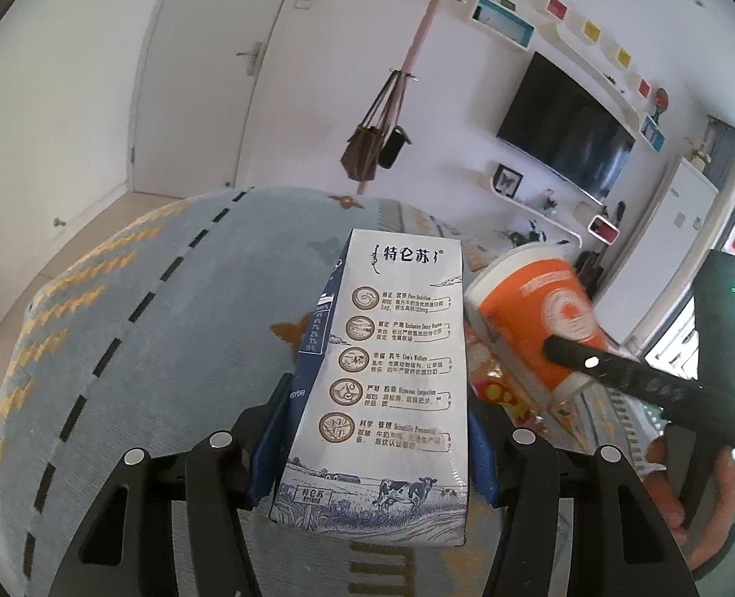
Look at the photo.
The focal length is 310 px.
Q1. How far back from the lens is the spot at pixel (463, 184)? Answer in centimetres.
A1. 172.1 centimetres

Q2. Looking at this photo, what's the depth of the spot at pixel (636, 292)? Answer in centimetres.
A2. 184.3 centimetres

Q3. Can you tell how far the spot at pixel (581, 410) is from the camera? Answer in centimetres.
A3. 24.0 centimetres

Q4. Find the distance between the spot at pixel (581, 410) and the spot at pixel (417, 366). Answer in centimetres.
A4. 25.3 centimetres

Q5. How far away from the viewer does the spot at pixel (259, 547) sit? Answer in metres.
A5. 0.097 metres

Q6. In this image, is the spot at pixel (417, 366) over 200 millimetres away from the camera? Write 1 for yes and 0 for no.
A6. 0

